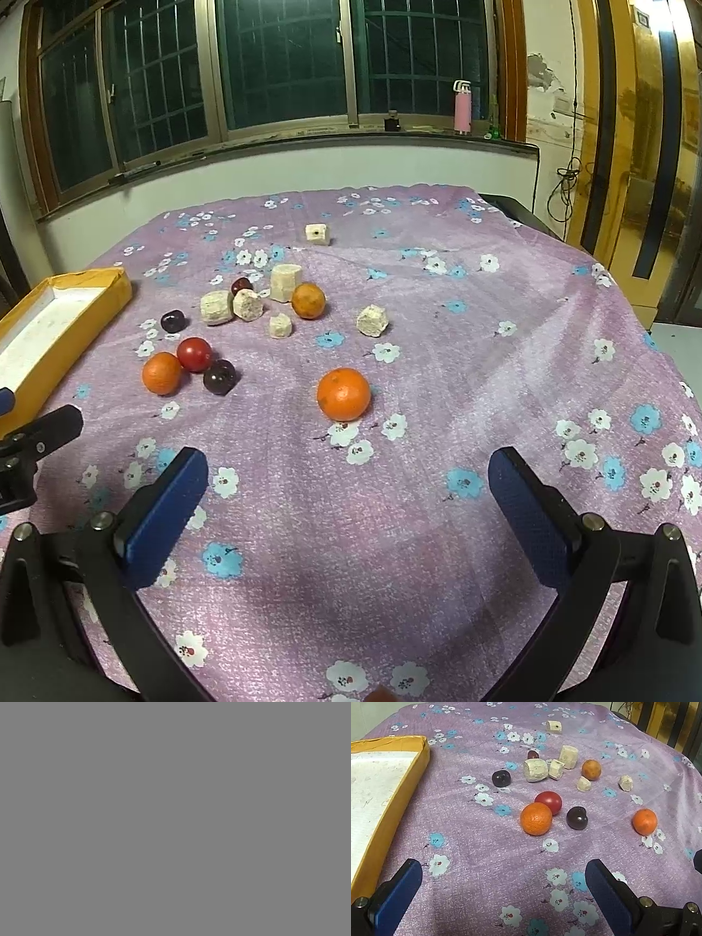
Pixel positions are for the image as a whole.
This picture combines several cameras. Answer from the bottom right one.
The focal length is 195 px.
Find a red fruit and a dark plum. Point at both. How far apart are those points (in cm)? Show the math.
Red fruit: pixel (549, 801), depth ≈ 21.5 cm
Dark plum: pixel (576, 817), depth ≈ 20.5 cm
Difference across the image ≈ 3.5 cm
Depth difference = 21.5 - 20.5 = 1.0 cm
Straight-line distance = sqrt(difference across the image^2 + depth difference^2) = sqrt(3.5^2 + 1.0^2) = 3.6 cm
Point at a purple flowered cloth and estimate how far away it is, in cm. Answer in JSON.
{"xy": [474, 874], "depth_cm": 16.9}
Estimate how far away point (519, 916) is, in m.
0.141
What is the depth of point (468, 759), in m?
0.312
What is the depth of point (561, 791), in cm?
26.2
